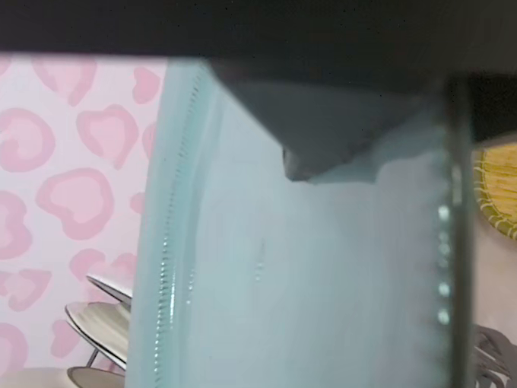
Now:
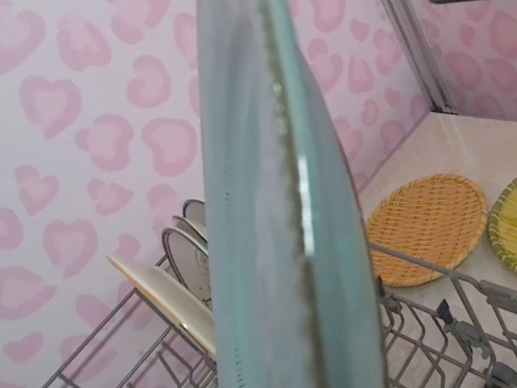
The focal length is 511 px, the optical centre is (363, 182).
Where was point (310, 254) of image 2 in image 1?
moved
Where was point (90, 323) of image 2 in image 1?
out of view
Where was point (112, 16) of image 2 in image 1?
out of view
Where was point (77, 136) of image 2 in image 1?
out of view
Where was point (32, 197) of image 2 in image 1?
out of view
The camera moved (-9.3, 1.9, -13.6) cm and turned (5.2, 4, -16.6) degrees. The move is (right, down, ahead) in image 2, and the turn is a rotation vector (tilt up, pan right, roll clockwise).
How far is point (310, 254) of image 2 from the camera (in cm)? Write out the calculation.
Match in image 1: it moved, so can't triangulate
Estimated depth ≈ 7.3 cm
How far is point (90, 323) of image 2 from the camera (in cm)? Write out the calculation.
Match in image 1: out of view, so can't triangulate
Estimated depth ≈ 62.8 cm
